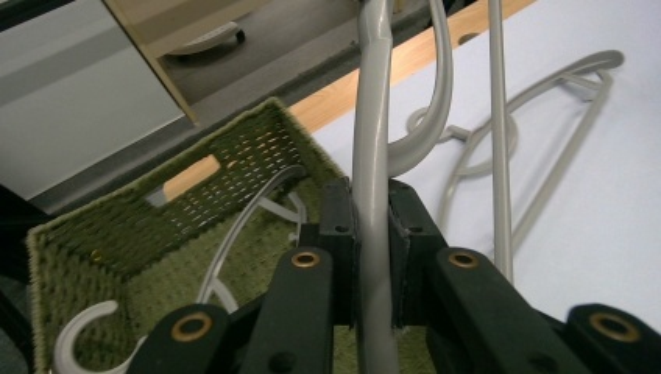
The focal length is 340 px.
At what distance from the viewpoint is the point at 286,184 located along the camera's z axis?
426 mm

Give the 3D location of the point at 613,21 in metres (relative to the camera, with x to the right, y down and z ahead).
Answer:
(0.414, -0.244, 0.494)

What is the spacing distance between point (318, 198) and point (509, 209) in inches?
8.14

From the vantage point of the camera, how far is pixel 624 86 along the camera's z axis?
1.390 ft

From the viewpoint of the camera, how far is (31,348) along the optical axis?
1.00 metres

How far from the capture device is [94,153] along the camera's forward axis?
51.59 inches

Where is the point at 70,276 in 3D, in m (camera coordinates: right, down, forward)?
(-0.239, 0.083, 0.308)

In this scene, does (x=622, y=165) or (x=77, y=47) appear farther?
(x=77, y=47)

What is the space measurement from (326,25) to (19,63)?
124.2 cm

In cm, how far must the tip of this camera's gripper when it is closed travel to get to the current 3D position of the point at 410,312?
3.9

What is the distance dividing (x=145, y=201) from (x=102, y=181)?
126.0 centimetres

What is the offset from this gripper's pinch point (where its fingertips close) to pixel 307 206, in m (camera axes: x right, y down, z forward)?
(-0.037, 0.016, 0.286)

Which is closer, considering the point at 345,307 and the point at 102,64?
the point at 345,307

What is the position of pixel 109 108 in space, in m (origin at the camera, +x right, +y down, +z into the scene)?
(-0.820, -0.291, 1.245)

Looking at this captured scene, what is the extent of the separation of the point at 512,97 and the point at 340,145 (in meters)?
0.23

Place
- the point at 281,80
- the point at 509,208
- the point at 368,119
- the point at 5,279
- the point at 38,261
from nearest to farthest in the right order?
the point at 368,119 < the point at 38,261 < the point at 509,208 < the point at 5,279 < the point at 281,80

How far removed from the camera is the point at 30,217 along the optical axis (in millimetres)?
1086

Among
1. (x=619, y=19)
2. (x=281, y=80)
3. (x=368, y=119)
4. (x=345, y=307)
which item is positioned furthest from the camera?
(x=281, y=80)

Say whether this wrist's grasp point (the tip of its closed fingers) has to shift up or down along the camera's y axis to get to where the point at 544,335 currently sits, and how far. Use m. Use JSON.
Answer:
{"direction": "down", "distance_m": 0.016}

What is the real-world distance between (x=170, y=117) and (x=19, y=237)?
650mm

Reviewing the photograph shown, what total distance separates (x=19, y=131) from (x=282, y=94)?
933 millimetres

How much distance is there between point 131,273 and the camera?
0.39 meters

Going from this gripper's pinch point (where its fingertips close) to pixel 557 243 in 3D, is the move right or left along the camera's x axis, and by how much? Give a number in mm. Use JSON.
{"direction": "right", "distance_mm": 212}

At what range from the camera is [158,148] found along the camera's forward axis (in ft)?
4.64

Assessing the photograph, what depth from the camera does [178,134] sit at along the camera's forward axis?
144.1 cm

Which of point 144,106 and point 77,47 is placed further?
point 144,106

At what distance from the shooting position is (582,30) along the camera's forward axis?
1.628ft
